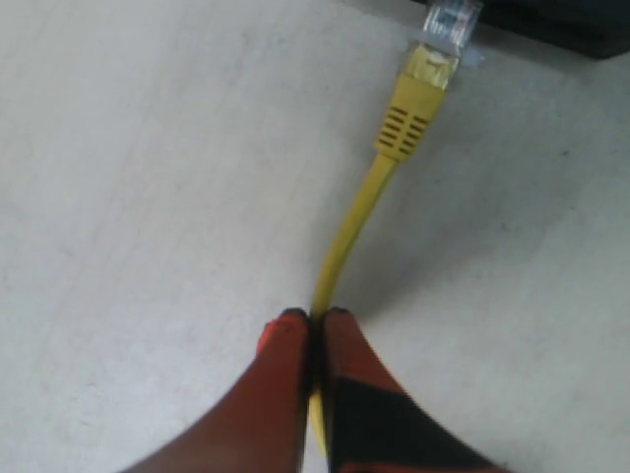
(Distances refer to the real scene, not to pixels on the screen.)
measured distance point x=499, y=111 to point x=513, y=370: 7.0cm
sensor-to-point x=626, y=142 distance: 12.4cm
camera range to point x=513, y=370: 13.4cm
depth to point x=366, y=219: 11.8cm
straight-line distance point x=626, y=142 to point x=57, y=59: 15.0cm
camera-to-point x=156, y=440 distance: 14.4cm
point x=499, y=111 camera depth: 12.5cm
distance camera to point x=210, y=60: 12.8cm
